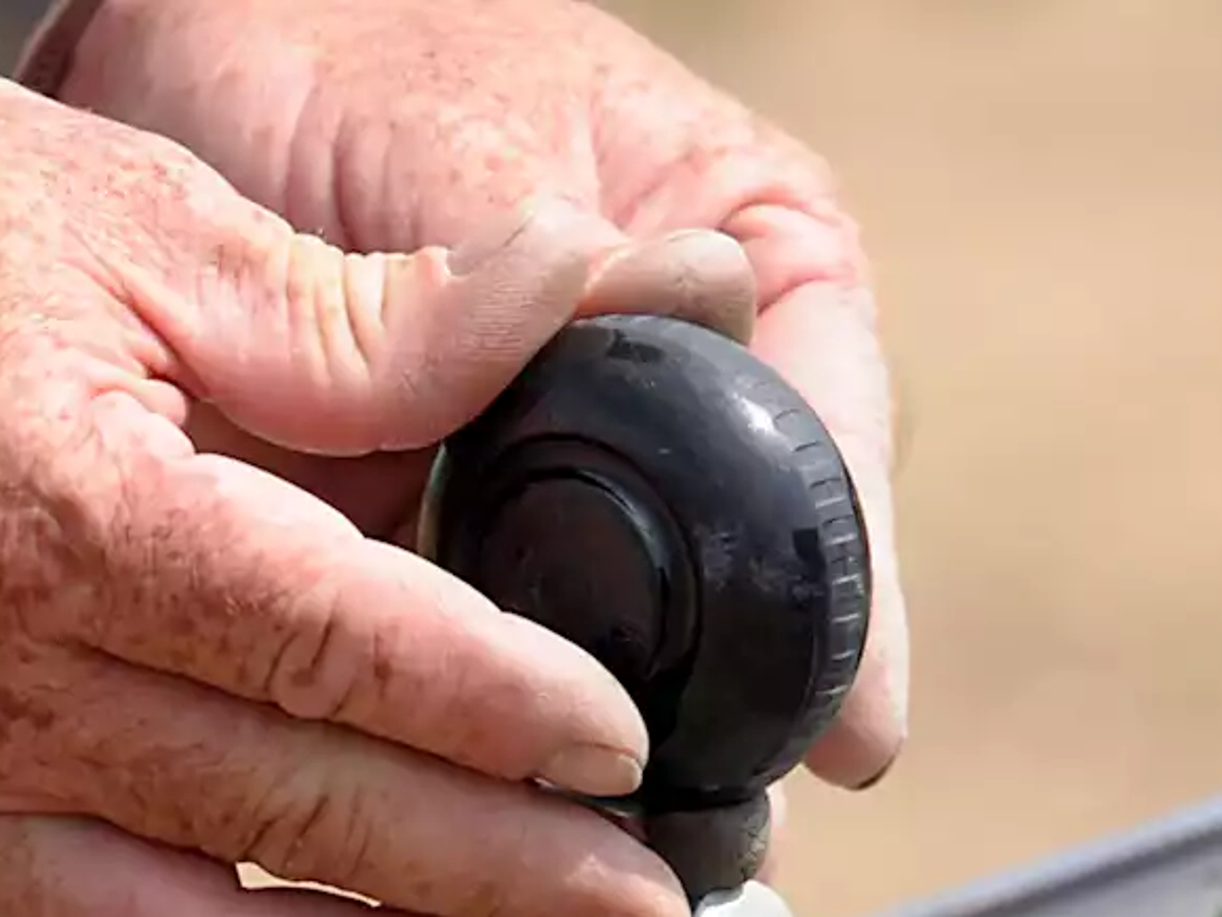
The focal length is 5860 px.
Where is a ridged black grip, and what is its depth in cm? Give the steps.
Pixel: (668, 544)
Edges: (534, 359), (816, 738)
Size in pixels = sqrt((816 - 534)^2 + (738 - 359)^2) = 472 px
Real size ≈ 5.7 cm
Distance from the camera = focal length * real size / size in pixels = 5860 * 5.7 / 472 = 70.8 cm
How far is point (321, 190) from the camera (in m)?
0.873
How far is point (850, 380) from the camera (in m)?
0.850
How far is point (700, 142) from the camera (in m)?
0.876
